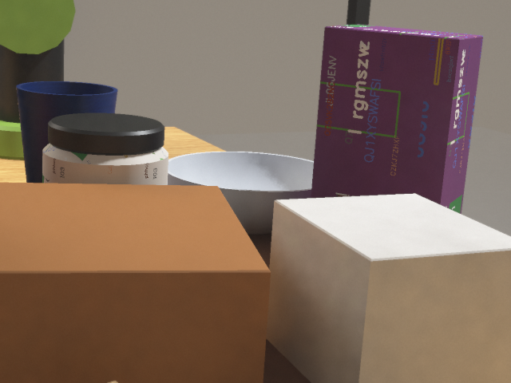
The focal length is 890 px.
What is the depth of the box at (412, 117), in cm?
63.6
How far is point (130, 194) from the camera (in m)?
0.53
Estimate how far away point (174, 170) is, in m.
0.75
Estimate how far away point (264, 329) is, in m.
0.41
